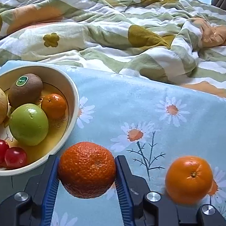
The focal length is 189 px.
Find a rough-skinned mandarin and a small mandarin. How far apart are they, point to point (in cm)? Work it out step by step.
Rough-skinned mandarin: pixel (87, 169), depth ≈ 10.3 cm
Small mandarin: pixel (55, 105), depth ≈ 26.0 cm
Difference across the image ≈ 6.1 cm
Depth difference = 26.0 − 10.3 = 15.7 cm
Total distance = √(difference across the image² + depth difference²) = √(6.1² + 15.7²) = 16.8 cm
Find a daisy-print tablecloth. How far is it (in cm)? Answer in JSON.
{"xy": [177, 125], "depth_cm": 25.4}
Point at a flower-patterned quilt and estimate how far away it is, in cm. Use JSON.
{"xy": [100, 33], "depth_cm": 66.9}
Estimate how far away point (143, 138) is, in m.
0.251
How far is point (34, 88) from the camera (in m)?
0.288
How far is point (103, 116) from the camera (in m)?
0.281
